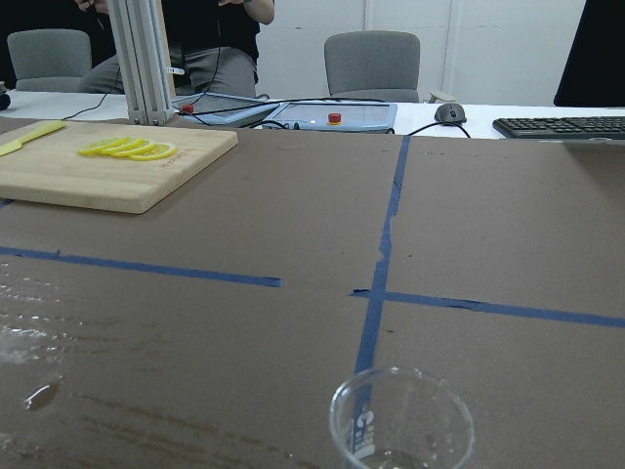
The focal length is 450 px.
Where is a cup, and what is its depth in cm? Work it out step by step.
Pixel: (395, 417)
Edge pixels: (330, 418), (471, 418)
Span in pixels = 471 - 330 = 141 px
Real span: about 7.0 cm
Depth = focal length * real span / span in pixels = 450 * 7.0 / 141 = 22.3 cm
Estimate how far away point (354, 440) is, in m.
0.22
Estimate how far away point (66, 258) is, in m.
0.37
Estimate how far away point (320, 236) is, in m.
0.40
